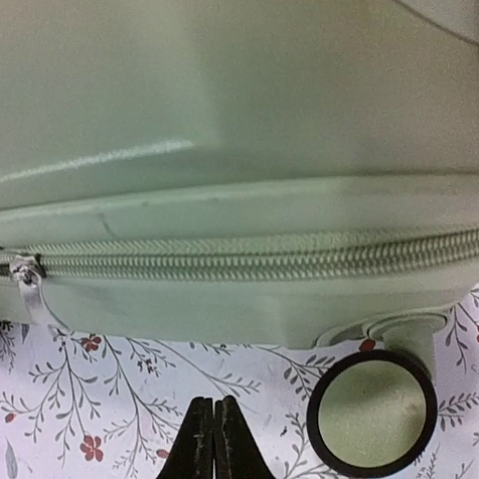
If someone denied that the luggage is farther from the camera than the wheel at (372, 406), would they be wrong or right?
right
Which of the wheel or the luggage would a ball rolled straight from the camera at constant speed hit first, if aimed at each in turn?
the luggage
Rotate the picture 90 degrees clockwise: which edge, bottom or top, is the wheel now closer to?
bottom
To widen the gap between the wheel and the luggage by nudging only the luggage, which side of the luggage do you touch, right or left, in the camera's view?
right
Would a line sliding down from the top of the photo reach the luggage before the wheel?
yes
